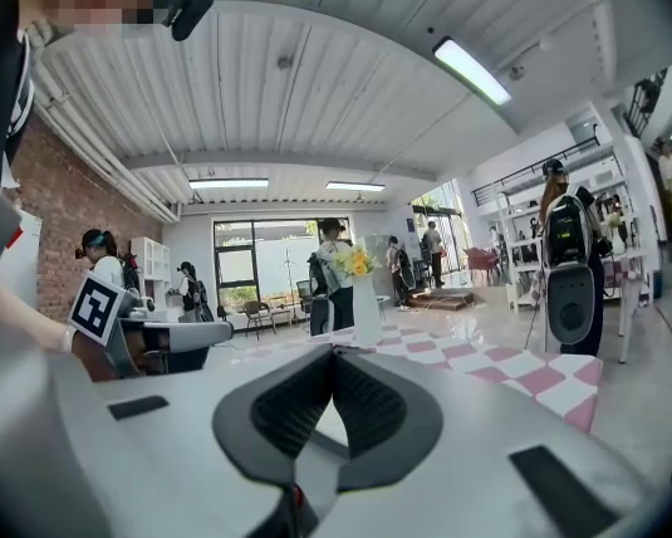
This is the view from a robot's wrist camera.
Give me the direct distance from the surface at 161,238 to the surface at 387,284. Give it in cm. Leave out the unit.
536

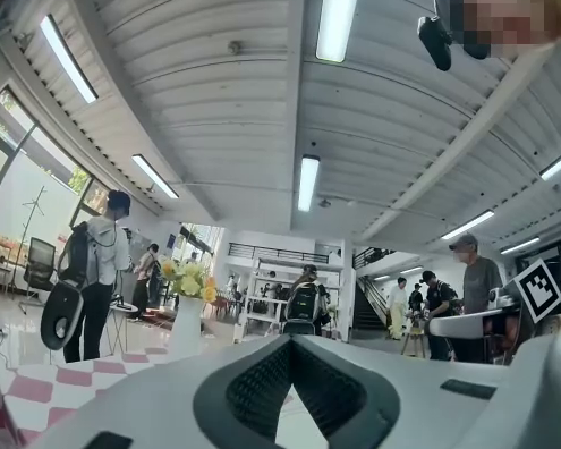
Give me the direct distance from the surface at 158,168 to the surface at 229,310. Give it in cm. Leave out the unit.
431

